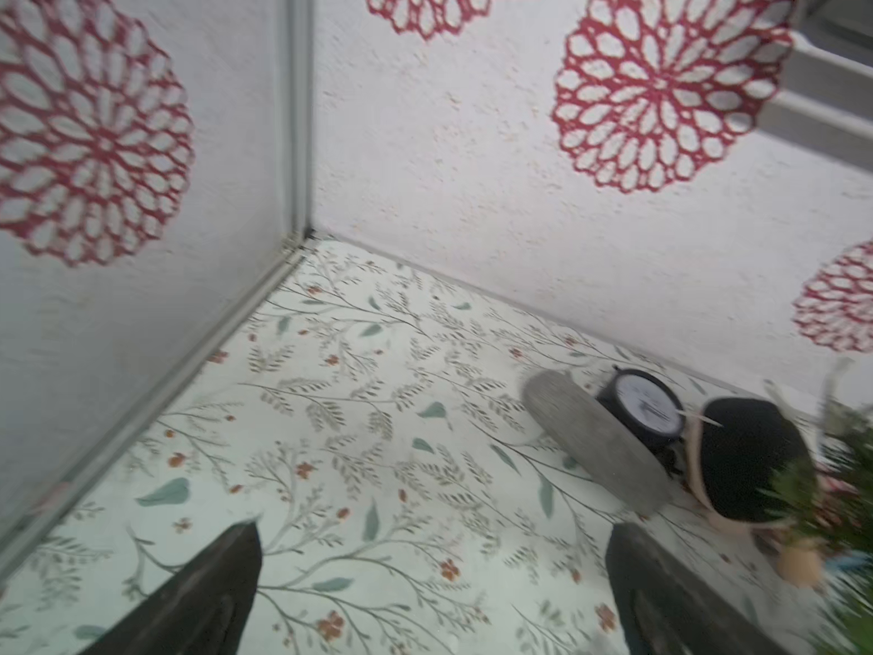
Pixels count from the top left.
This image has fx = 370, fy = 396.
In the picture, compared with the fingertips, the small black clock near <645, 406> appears higher.
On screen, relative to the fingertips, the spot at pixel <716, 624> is lower.
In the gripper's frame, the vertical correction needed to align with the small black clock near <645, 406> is 6.4 in down.
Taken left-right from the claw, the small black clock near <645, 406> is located 8.7 in right.
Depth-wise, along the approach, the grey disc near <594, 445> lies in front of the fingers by 8.3 in.
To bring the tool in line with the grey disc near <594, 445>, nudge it right.
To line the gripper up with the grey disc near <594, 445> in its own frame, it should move 5.7 in right and 6.5 in down.
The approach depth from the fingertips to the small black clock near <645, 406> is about 10.5 in.
